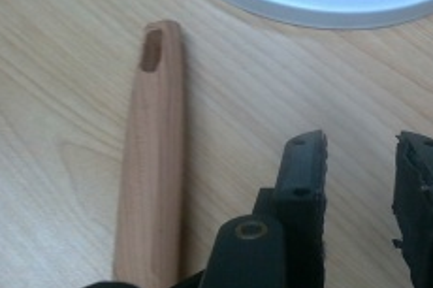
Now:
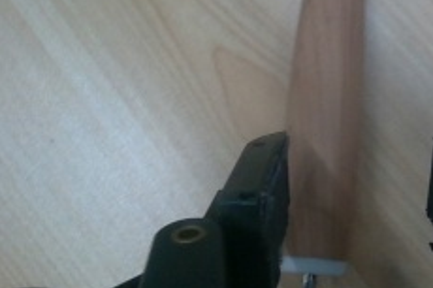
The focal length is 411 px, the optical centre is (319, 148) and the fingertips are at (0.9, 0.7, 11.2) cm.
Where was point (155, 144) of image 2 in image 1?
[5, 235]
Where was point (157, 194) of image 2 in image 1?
out of view
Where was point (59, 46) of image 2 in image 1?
out of view
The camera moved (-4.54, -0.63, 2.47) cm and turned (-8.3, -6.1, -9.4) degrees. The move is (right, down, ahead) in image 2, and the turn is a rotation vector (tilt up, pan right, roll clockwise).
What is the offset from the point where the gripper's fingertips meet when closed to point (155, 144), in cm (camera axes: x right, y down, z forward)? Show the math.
Match in image 1: (5, 235)
Lens distortion: small
Corrected for the turn = (5, 235) rotated by (8.3, 6.1, 9.4) degrees = (68, 126)
Shift in x = 68 − 155 = -87 px
Pixels from centre = 68 − 319 = -251 px
Depth = (focal length × move right − pixels from centre × move ahead) / shift = (411 × (-4.54) − (-251) × 2.47) / (-87) = (-1865.94 − (-619.97)) / (-87) = -1245.97 / (-87) = 14.3 cm
Right of the camera = (x − centre x) × depth / focal length = (155 − 319) × 14.3 / 411 = -5.7 cm
Down from the camera = (y − centre y) × depth / focal length = (144 − 148) × 14.3 / 411 = -0.1 cm
Offset = (right, down, depth) − fingertips = (-5.7, -0.1, 14.3) − (0.9, 0.7, 11.2) = (-6.6, -0.8, 3.1) cm
Between the fingers? no
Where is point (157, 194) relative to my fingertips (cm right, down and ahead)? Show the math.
Match in image 1: out of view, so can't triangulate
Depth by eye ≈ 13.5 cm
Right of the camera = (x − centre x) × depth / focal length = (157 − 319) × 13.5 / 411 = -5.3 cm
Down from the camera = (y − centre y) × depth / focal length = (194 − 148) × 13.5 / 411 = 1.5 cm
Offset = (right, down, depth) − fingertips = (-5.3, 1.5, 13.5) − (0.9, 0.7, 11.2) = (-6.2, 0.8, 2.3) cm
Between the fingers? no
